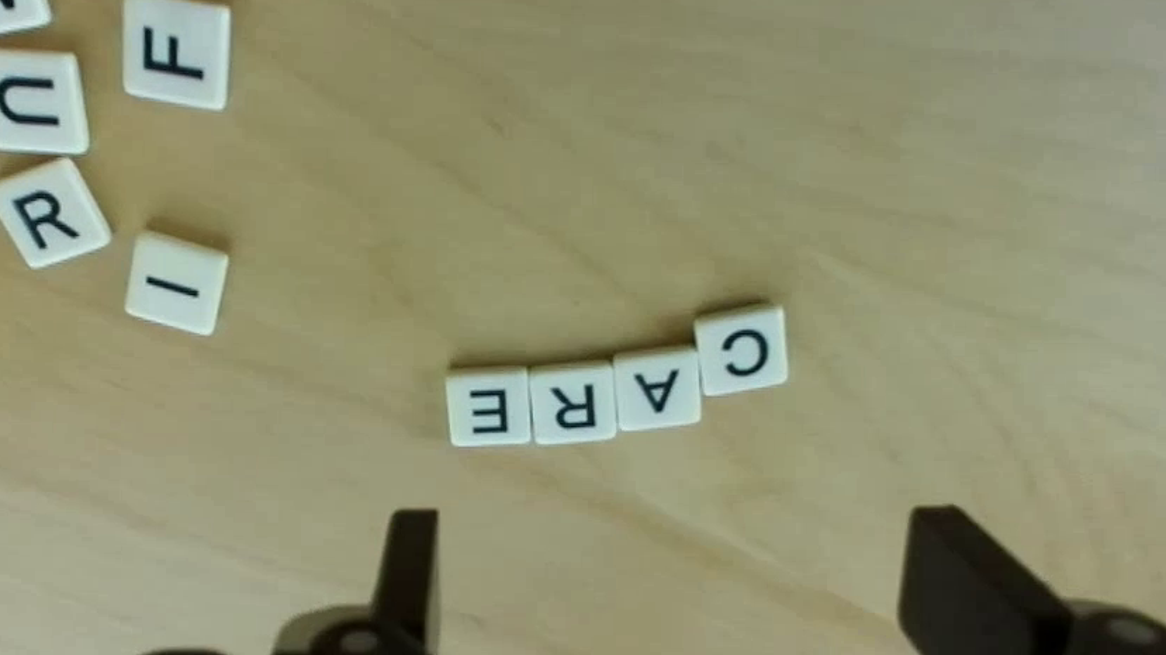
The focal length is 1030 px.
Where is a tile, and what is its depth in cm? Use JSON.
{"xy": [177, 30], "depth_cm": 19.1}
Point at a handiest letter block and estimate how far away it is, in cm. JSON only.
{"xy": [27, 82], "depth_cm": 19.5}
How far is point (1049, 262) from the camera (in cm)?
21.8
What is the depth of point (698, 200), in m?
0.211
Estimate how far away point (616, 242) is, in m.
0.216
